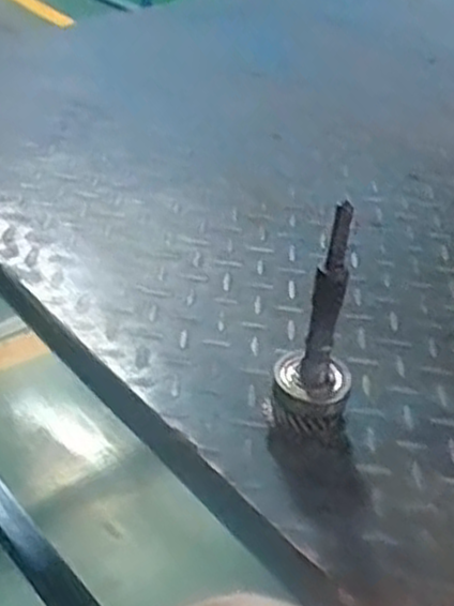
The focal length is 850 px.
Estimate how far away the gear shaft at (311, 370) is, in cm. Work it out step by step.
Edge pixels: (336, 206), (326, 438)
Physical span: about 15.2 cm
Span in pixels = sqrt((336 - 326)^2 + (438 - 206)^2) = 232 px
Depth = focal length * physical span / span in pixels = 850 * 15.2 / 232 = 55.7 cm
